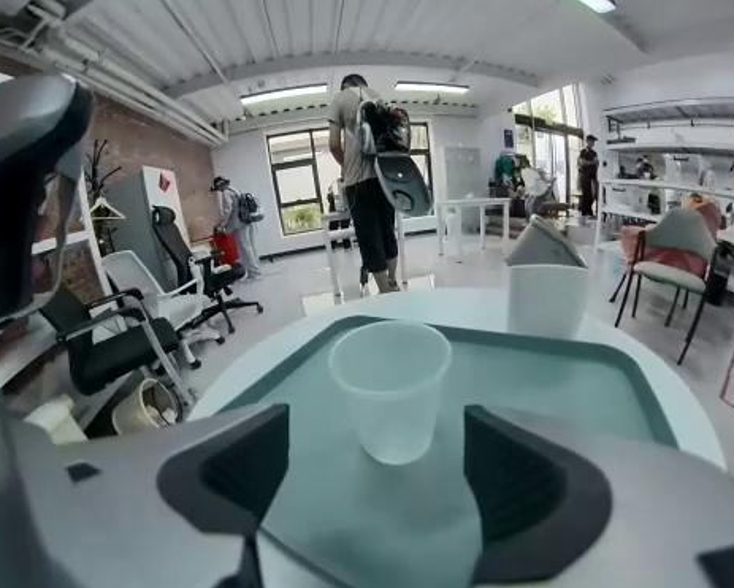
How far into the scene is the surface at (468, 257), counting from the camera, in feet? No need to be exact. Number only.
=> 10
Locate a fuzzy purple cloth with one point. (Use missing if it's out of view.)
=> missing
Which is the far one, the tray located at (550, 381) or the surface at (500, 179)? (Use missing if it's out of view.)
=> surface at (500, 179)
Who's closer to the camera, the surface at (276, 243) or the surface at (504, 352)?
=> surface at (504, 352)
